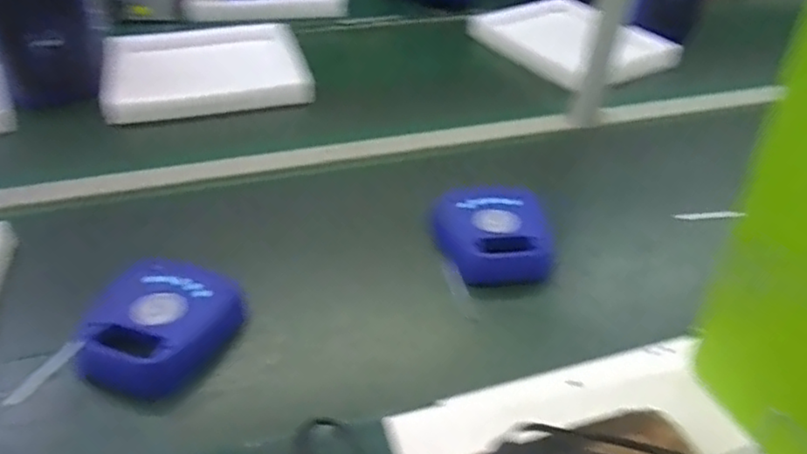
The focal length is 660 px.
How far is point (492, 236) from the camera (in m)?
0.916
